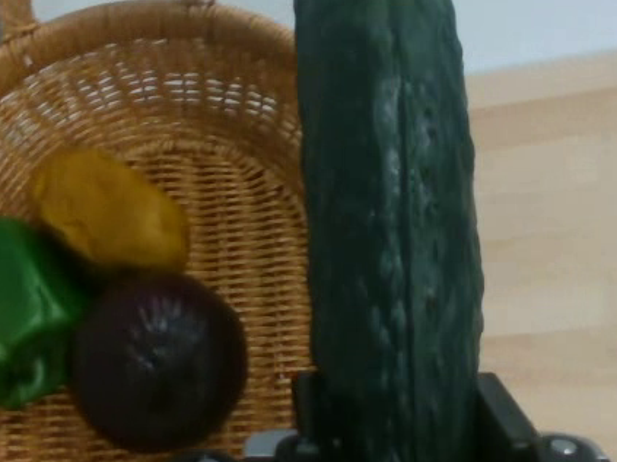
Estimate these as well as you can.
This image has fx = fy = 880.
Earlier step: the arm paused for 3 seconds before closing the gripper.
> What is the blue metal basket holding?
The basket is not blue metal; it is brown and woven, and it holds a green item, a yellow item and a dark purple item.
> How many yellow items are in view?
There is one yellow item.
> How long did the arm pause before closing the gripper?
3 seconds
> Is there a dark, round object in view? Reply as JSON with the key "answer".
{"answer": "yes"}
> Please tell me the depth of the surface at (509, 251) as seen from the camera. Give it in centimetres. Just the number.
43.4
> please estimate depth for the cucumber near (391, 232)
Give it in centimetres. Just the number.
15.1
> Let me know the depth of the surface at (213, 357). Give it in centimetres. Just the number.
37.4
